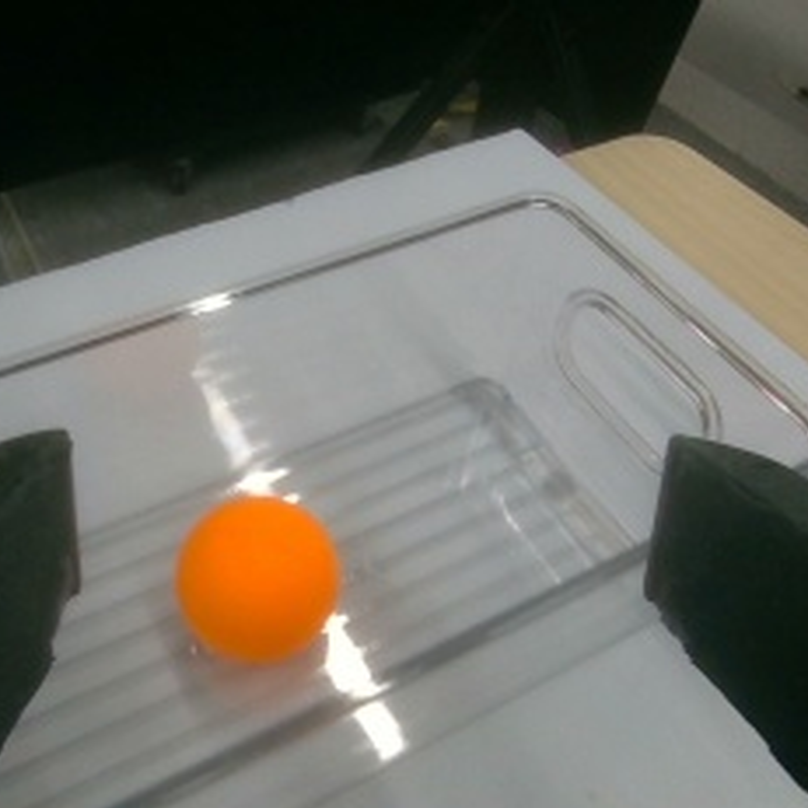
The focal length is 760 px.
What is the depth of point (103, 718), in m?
0.189
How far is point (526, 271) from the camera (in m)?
0.224
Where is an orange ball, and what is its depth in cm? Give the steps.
Position in the image: (257, 578)
Edges: (258, 494), (258, 662)
Span in pixels = 662 − 494 = 168 px
Actual span ≈ 3.9 cm
Depth = focal length × actual span / span in pixels = 760 × 3.9 / 168 = 17.6 cm
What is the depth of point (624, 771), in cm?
18.4
